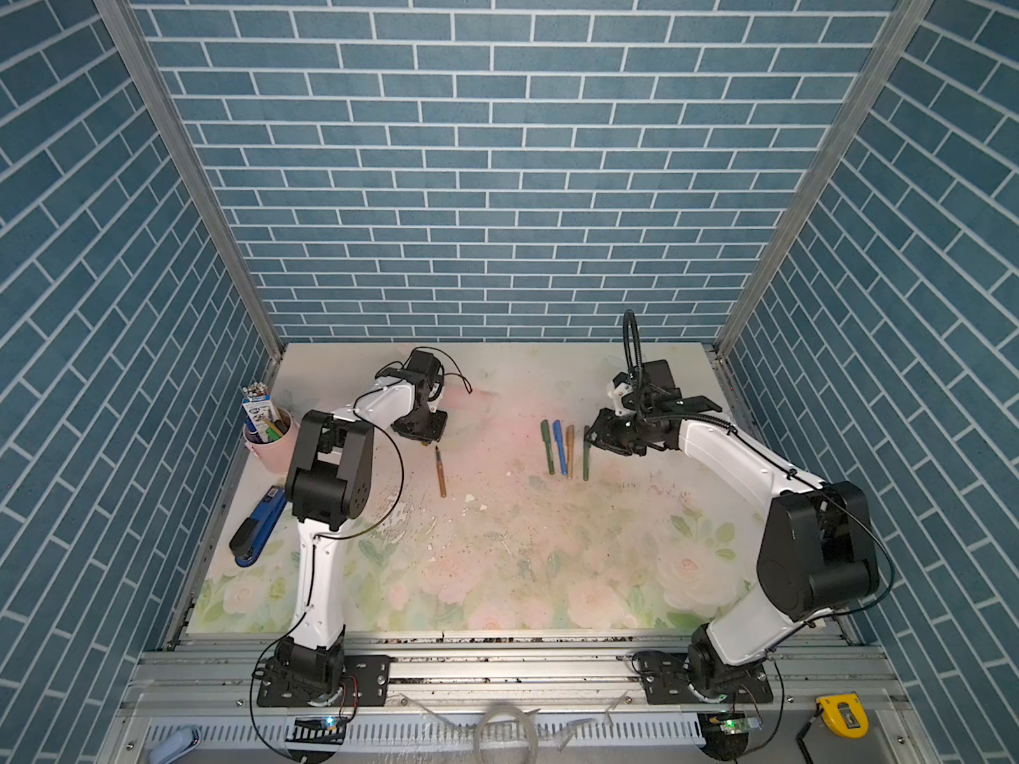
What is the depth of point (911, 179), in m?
0.73
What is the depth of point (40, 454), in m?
0.60
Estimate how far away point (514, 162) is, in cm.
90.3
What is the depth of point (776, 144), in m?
0.88
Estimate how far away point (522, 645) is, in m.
0.82
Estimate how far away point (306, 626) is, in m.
0.64
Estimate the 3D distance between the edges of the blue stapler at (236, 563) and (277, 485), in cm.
15.4
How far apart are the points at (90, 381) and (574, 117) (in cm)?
88.2
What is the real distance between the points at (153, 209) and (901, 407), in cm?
128.7
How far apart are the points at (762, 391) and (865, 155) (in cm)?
50.8
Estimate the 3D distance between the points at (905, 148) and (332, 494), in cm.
100.8
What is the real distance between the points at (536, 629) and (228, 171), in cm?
103.3
